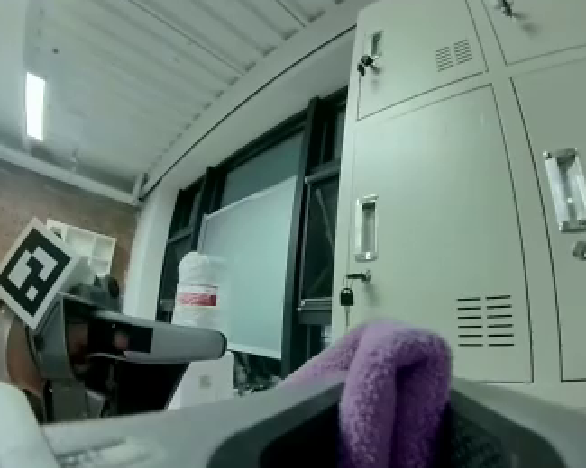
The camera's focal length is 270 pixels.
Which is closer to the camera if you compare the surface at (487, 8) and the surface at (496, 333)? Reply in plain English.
The surface at (496, 333) is in front.
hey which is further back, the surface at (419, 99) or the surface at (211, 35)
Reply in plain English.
The surface at (211, 35) is more distant.
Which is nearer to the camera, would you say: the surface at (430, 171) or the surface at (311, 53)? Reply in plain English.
The surface at (430, 171).
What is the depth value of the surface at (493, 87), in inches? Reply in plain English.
Roughly 12 inches from the viewpoint.
